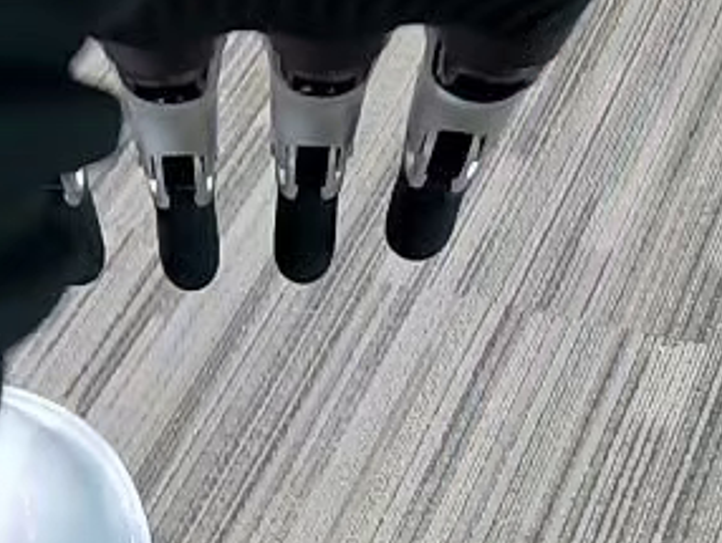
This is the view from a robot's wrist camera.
- Measured from the camera, is pixel (639, 23) farther than pixel (175, 316)? (Y/N)
= Y.
- Measured from the camera, is pixel (326, 200) farther than pixel (591, 132)? (Y/N)
= N.
- What's the straight distance from pixel (591, 132) over to pixel (639, 23), in cm?
= 15.5
- Checking: how far is pixel (647, 210) from my camera right now, in cm?
= 80.6
